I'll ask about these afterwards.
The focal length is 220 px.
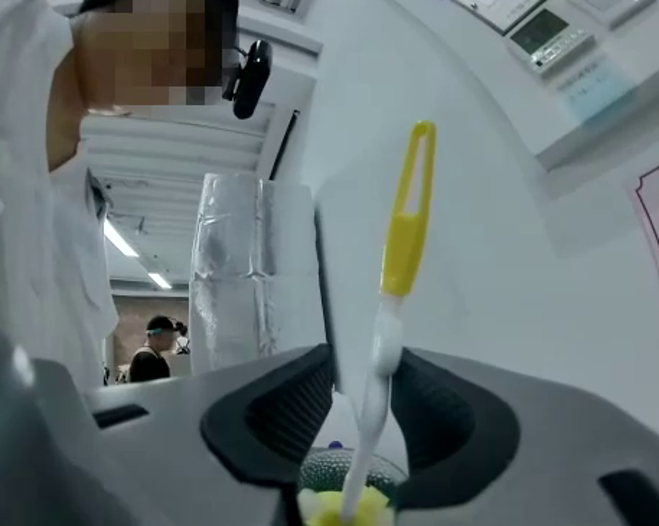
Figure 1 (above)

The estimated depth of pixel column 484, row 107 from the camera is 0.232 m.
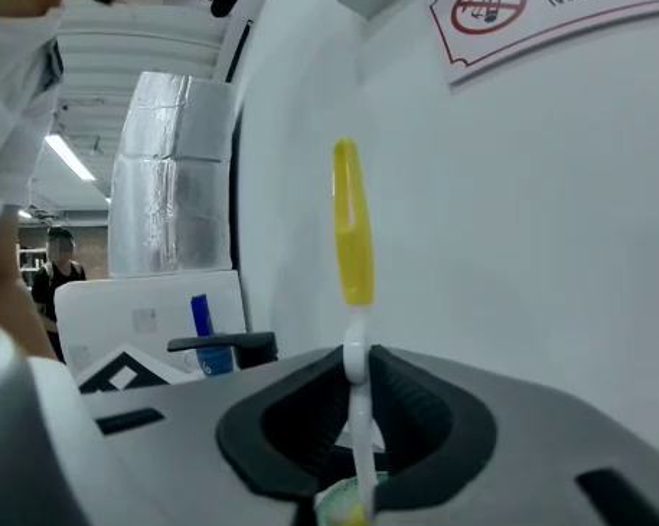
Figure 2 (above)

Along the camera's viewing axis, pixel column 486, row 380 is 0.063 m out.
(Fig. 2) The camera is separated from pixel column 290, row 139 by 0.344 m.
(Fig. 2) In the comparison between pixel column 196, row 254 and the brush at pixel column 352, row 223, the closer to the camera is the brush at pixel column 352, row 223.
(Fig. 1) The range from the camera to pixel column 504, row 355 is 0.225 m.
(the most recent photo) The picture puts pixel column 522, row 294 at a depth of 0.098 m.
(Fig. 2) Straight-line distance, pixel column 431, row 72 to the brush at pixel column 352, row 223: 0.152 m.
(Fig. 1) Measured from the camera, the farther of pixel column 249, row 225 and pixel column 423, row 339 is pixel column 249, row 225.
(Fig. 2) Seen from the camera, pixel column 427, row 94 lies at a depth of 0.134 m.
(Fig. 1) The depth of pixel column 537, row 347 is 0.187 m.
